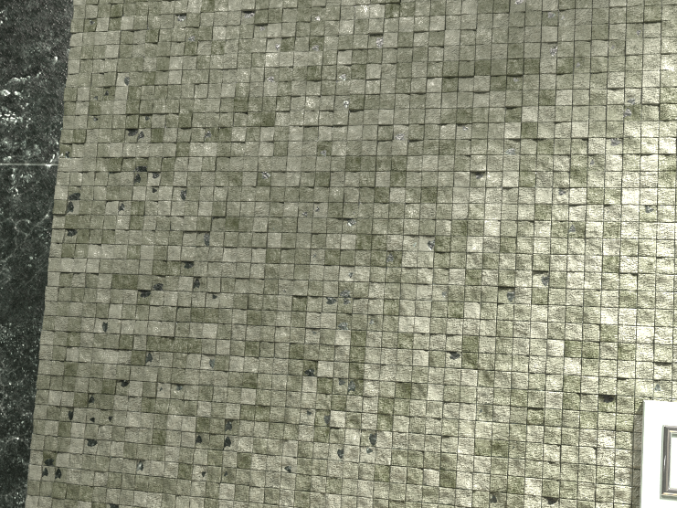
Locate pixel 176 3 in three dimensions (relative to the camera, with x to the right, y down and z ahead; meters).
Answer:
(-0.22, -0.35, 1.16)

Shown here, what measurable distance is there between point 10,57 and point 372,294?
0.66m

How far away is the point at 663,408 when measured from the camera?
871mm

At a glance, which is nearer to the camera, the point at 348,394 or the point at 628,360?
the point at 628,360

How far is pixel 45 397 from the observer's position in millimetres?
1137

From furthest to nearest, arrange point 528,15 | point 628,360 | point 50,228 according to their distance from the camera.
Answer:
point 50,228
point 528,15
point 628,360

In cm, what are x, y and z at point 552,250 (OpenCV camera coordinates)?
(26, 0, 94)

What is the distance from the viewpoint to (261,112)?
3.57 ft

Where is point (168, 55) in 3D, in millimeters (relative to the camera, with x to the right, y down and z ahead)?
(-234, -276, 1145)

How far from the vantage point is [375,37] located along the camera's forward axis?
1055 mm

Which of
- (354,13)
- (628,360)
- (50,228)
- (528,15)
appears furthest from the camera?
(50,228)

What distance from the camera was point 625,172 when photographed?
93 centimetres

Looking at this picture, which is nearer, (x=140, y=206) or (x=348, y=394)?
(x=348, y=394)

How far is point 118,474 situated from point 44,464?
12 centimetres

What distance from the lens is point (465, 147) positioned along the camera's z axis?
99cm

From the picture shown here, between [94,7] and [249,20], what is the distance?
0.81 ft

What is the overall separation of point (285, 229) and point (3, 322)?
44 cm

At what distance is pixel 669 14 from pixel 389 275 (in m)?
0.47

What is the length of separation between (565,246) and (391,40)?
351 mm

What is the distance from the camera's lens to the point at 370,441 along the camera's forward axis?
988 millimetres

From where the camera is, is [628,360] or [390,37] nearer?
[628,360]

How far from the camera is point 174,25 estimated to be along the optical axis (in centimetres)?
115

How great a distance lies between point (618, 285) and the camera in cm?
91
